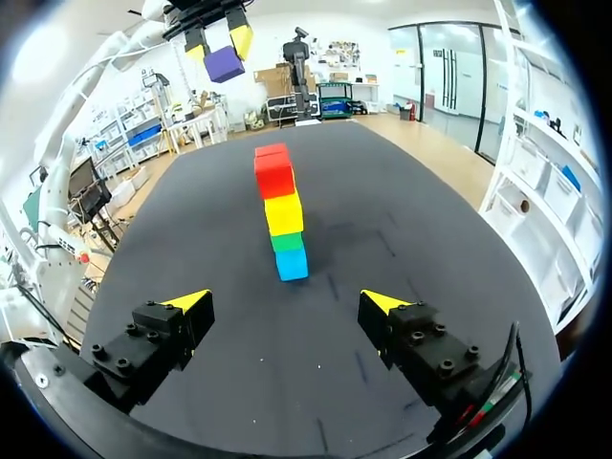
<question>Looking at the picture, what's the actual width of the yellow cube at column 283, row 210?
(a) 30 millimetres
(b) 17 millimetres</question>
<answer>(a)</answer>
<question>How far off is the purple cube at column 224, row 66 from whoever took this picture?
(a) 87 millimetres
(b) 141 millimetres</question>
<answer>(b)</answer>
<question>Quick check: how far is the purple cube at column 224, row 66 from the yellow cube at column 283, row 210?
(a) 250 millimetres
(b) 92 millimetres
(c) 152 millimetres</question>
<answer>(c)</answer>
